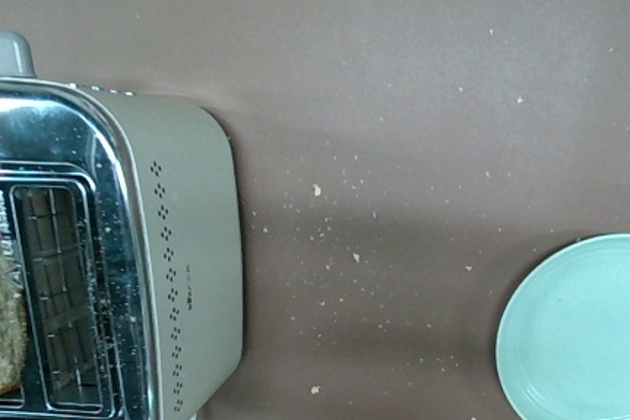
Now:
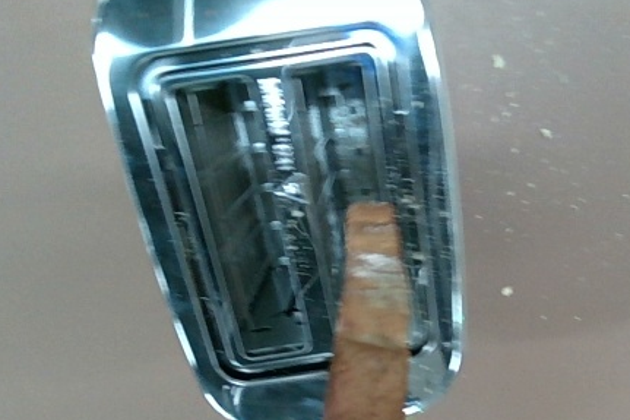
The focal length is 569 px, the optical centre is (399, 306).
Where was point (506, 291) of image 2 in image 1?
[315, 390]
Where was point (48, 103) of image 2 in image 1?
out of view
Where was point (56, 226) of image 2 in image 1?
out of view
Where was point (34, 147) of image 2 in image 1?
out of view
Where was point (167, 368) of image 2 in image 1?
hidden
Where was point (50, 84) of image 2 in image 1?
out of view
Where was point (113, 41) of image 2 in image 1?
out of view
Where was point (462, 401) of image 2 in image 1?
out of view
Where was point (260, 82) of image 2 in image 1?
out of view
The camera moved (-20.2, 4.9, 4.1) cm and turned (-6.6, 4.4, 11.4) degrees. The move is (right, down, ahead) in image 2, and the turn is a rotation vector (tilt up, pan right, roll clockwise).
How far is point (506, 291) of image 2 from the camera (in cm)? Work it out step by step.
In image 1: (315, 390)
Lens distortion: small
Without the rotation = (315, 390) rotated by (6.6, -4.4, -11.4) degrees = (283, 344)
Shift in x = 283 − 506 = -223 px
Pixels from centre = 283 − 399 = -116 px
Depth = (focal length × move right − pixels from centre × move ahead) ÷ shift = (569 × (-20.2) − (-116) × 4.1) ÷ (-223) = (-11493.8 − (-475.6)) ÷ (-223) = -11018.2 ÷ (-223) = 49.4 cm
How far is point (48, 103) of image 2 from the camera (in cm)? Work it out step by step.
In image 1: out of view, so can't triangulate
Depth ≈ 40.9 cm
